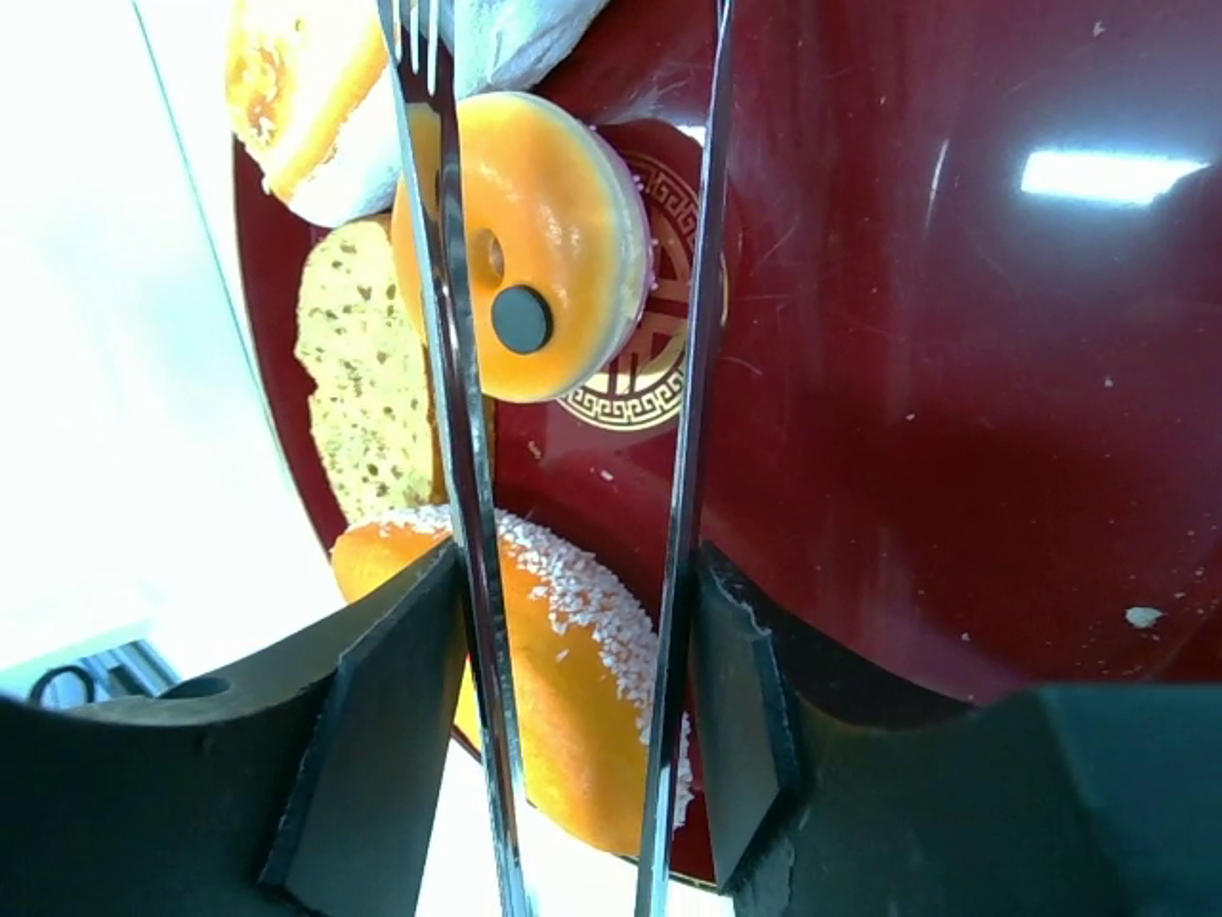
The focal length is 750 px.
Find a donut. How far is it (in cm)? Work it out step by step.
Pixel: (554, 209)
Edge pixels: (545, 99), (572, 388)
Apparent size = √((572 - 545)² + (388 - 99)²) = 290 px
Real size ≈ 6.1 cm
Depth = focal length · real size / apparent size = 750 · 6.1 / 290 = 15.8 cm
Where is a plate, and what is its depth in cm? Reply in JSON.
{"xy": [965, 428], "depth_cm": 14.5}
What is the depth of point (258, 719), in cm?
6.1
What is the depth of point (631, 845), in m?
0.17
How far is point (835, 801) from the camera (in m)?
0.05
